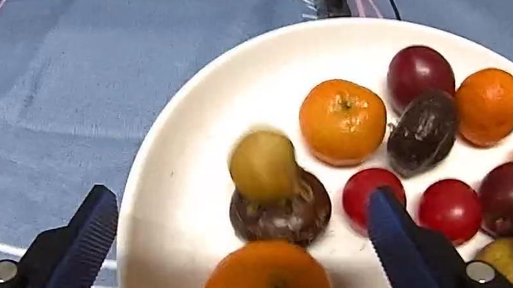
**Question:** The small yellow-green fruit @ (x=263, y=166) doesn't move. Which way, right or left, does the white plate @ (x=176, y=130) need to travel in the image to reach it?
**Answer:** right

**Question:** Does the small yellow-green fruit @ (x=263, y=166) measure over 1 cm across? (yes/no)
**Answer:** Yes.

